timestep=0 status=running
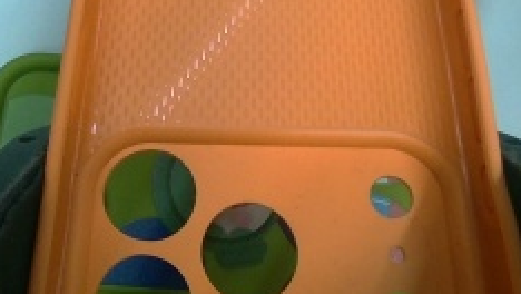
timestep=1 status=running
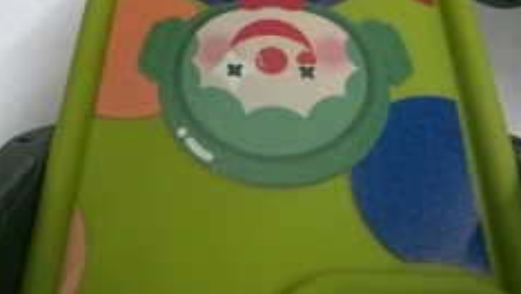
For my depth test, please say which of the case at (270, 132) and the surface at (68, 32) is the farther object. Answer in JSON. {"estimate": "surface at (68, 32)"}
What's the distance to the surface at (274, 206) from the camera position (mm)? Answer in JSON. {"estimate_mm": 70}
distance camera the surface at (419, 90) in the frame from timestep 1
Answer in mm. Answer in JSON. {"estimate_mm": 80}
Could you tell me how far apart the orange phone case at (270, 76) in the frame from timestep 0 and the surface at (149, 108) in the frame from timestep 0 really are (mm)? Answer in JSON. {"estimate_mm": 22}
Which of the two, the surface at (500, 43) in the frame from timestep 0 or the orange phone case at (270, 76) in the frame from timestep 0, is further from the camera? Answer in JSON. {"estimate": "surface at (500, 43) in the frame from timestep 0"}
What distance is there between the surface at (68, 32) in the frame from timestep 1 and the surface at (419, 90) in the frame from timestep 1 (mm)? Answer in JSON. {"estimate_mm": 137}
